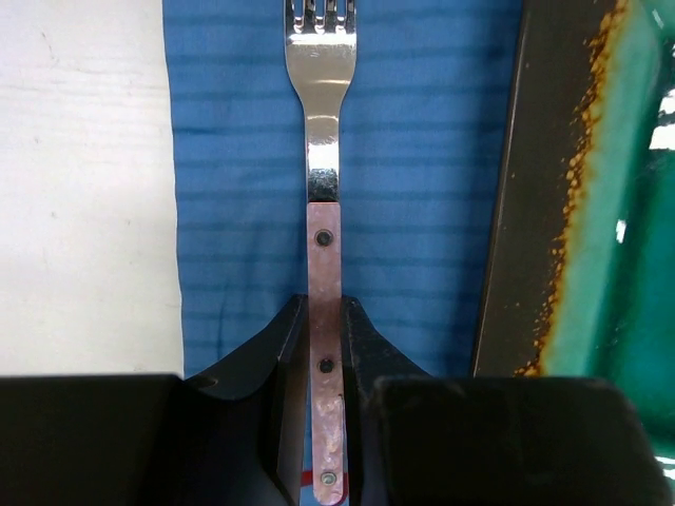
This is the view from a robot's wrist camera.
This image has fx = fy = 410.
As for the spot at (11,157) and the spot at (471,40), the farther away is the spot at (11,157).
From the viewpoint of this photo, the spot at (35,371) is 18.6 cm away.
From where the picture was taken, the spot at (30,361) is about 18.6 cm away.
The spot at (0,225) sits 17.8 cm from the camera.
In the real scene, the spot at (471,40) and the spot at (251,118) are separated by 7.2 cm, point to point.
